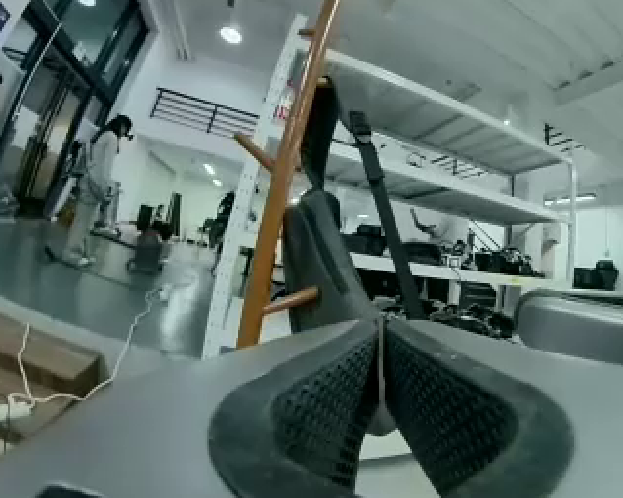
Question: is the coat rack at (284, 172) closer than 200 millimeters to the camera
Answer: No.

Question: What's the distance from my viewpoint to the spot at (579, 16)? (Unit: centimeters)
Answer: 111 centimeters.

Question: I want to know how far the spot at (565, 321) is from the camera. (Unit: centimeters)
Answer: 9 centimeters.

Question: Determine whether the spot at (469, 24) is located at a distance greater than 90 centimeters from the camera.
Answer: Yes.

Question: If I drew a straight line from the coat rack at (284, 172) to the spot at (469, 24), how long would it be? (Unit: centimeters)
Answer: 234 centimeters.

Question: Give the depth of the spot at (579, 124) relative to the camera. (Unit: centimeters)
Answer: 222 centimeters.

